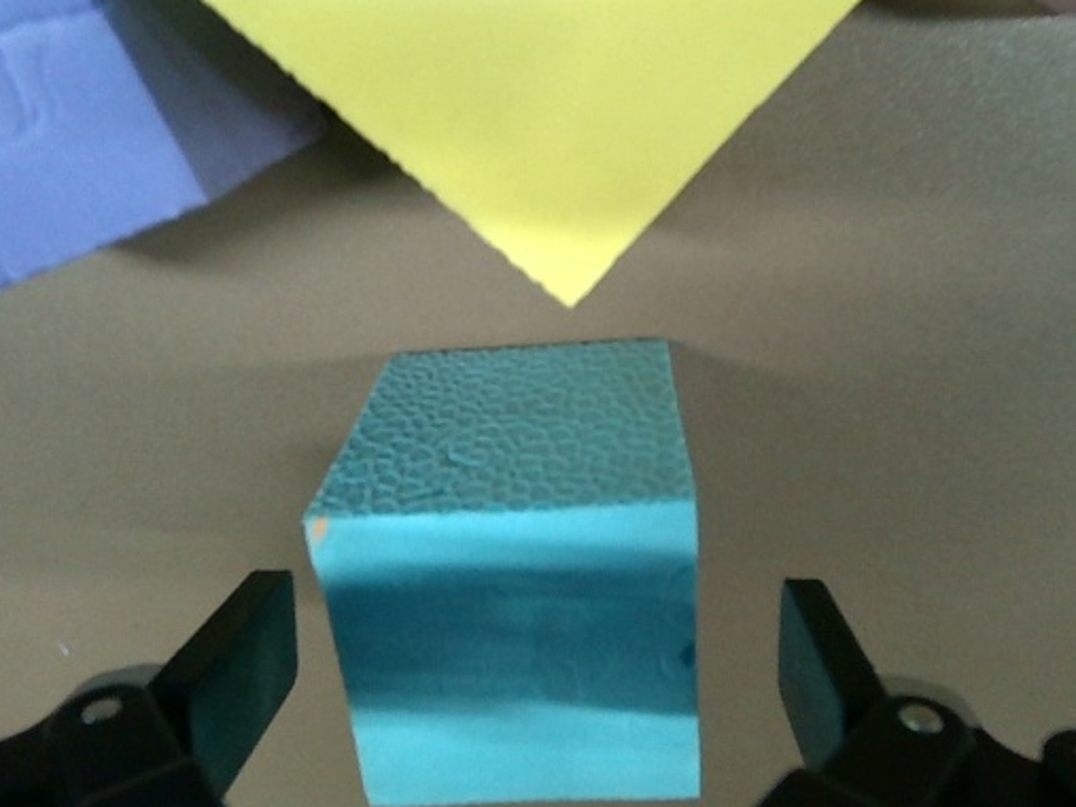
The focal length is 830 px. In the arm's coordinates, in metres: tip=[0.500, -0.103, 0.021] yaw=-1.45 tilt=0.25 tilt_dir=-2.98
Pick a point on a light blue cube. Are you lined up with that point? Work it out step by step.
Light blue cube: at (510, 597)
Going straight down, the gripper lands at: (538, 619)
Gap right in the image: about -0.001 m
Gap up in the image: about 0.029 m
Image right, in the arm's axes = (cos(yaw), sin(yaw)) = (cos(-1.45), sin(-1.45)) = (0.121, -0.993)
Image up, in the arm's axes = (-sin(yaw), cos(yaw)) = (0.993, 0.121)
Move = gap right * image right + gap up * image up = -0.001 * (0.121, -0.993) + 0.029 * (0.993, 0.121) = (0.029, 0.005) m
New position = tip + move = (0.500, -0.103) + (0.029, 0.005) = (0.529, -0.098) m
Length of the move = sqrt(0.029^2 + 0.005^2) = 0.029 m
Lined up (within 0.02 m)? 0.029 >= 0.02, so no
